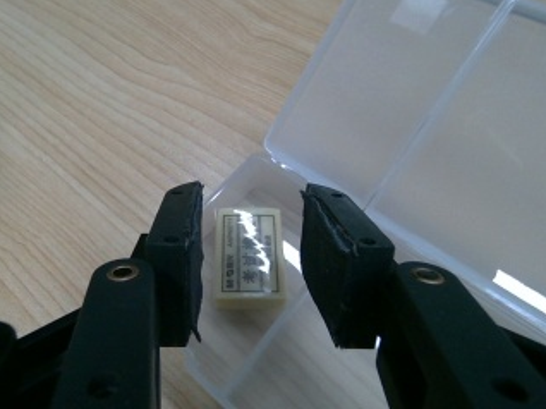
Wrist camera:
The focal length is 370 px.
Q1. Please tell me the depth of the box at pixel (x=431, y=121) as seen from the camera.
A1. approx. 11.6 cm

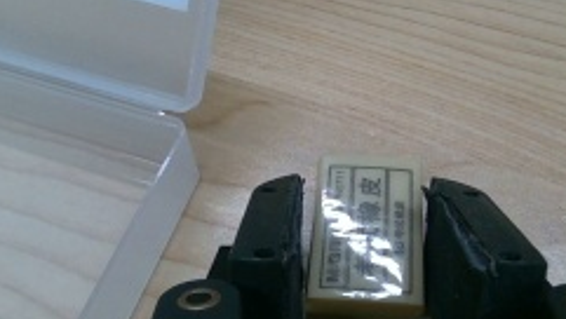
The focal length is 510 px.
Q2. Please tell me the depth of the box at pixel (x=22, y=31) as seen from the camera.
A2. approx. 11.5 cm

